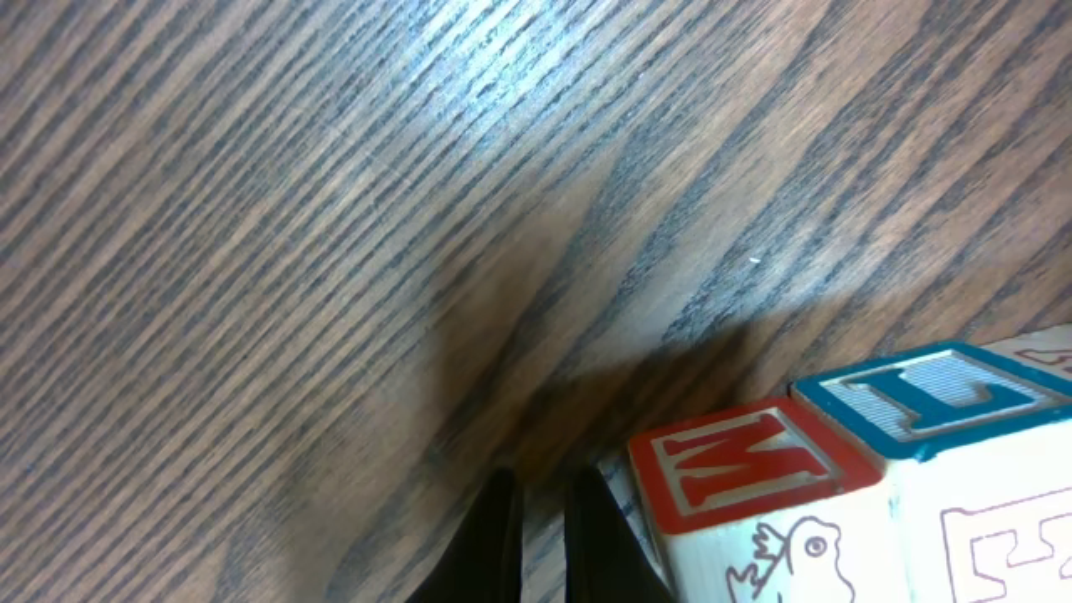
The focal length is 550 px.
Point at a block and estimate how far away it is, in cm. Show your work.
Pixel: (764, 493)
Edge pixels: (658, 542), (884, 489)
Apparent size = √((884 - 658)² + (542 - 489)²) = 232 px
Real size ≈ 2.9 cm
Distance from the camera = focal length · real size / apparent size = 550 · 2.9 / 232 = 6.9 cm
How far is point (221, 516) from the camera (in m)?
0.10
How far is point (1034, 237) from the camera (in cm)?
9.0
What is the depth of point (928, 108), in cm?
8.6
